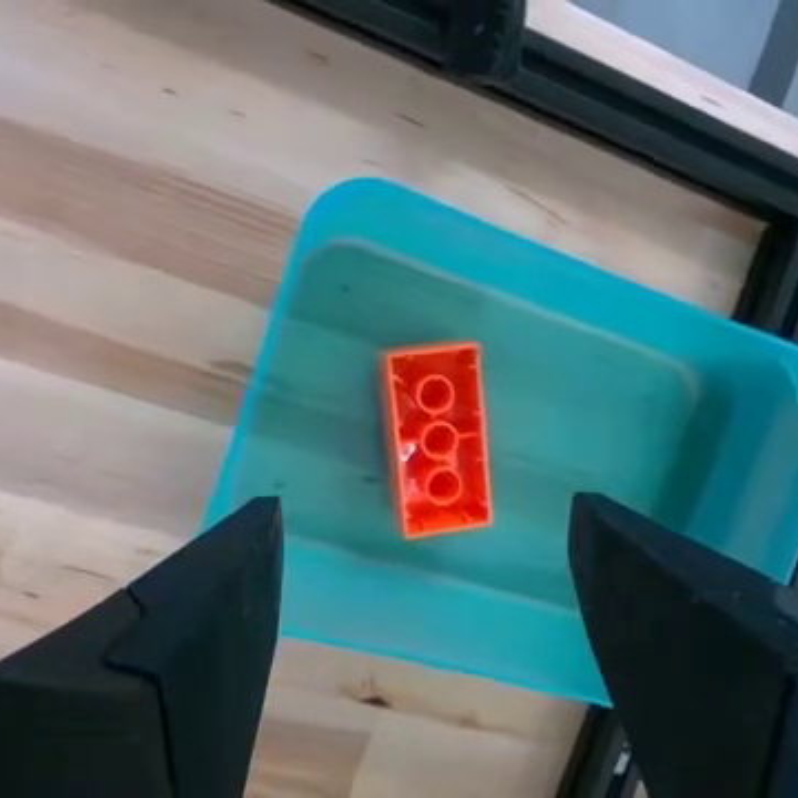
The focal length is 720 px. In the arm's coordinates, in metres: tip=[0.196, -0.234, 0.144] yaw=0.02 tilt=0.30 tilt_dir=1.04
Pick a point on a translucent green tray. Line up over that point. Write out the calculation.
Translucent green tray: pixel (592, 411)
Spot straight below the gripper: (327, 406)
Gap right in the image ≈ 0.107 m
Gap up in the image ≈ -0.004 m
Image right, in the arm's axes = (cos(yaw), sin(yaw)) = (cos(0.02), sin(0.02)) = (1.000, 0.020)
Image up, in the arm's axes = (-sin(yaw), cos(yaw)) = (-0.020, 1.000)
Move = gap right * image right + gap up * image up = 0.107 * (1.000, 0.020) + (-0.004) * (-0.020, 1.000) = (0.107, -0.002) m
New position = tip + move = (0.196, -0.234) + (0.107, -0.002) = (0.303, -0.236) m
Distance to move = sqrt(0.107^2 + (-0.002)^2) = 0.107 m
Lined up already (within 0.02 m)? 0.107 >= 0.02, so no
